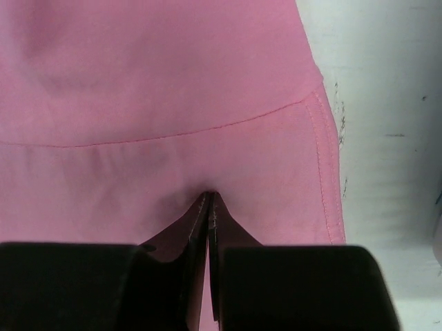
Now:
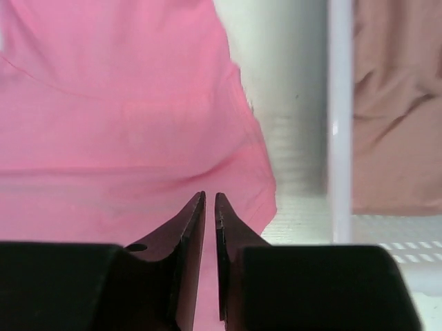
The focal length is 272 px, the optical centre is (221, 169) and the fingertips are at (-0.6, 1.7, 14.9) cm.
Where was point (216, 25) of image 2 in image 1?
out of view
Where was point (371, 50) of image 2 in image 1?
out of view
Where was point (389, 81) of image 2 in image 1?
out of view
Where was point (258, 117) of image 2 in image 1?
[350, 137]
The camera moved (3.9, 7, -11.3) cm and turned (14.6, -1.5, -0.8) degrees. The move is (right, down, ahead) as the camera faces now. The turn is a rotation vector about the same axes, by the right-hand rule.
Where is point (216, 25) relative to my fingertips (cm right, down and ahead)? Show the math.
Match in image 1: out of view, so can't triangulate
Estimated depth: about 24.4 cm
Right of the camera: about -0.4 cm
Down from the camera: about -13.1 cm
Offset = (right, down, depth) - fingertips = (-0.4, -13.1, 24.4) - (-0.6, 1.7, 14.9) = (0.2, -14.8, 9.5) cm
Would the fingertips close on that exact spot? no
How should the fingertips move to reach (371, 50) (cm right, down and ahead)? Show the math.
Match in image 1: out of view, so can't triangulate
Estimated depth: about 15.4 cm
Right of the camera: about 8.7 cm
Down from the camera: about -6.9 cm
Offset = (right, down, depth) - fingertips = (8.7, -6.9, 15.4) - (-0.6, 1.7, 14.9) = (9.3, -8.6, 0.5) cm
Would the fingertips close on that exact spot? no
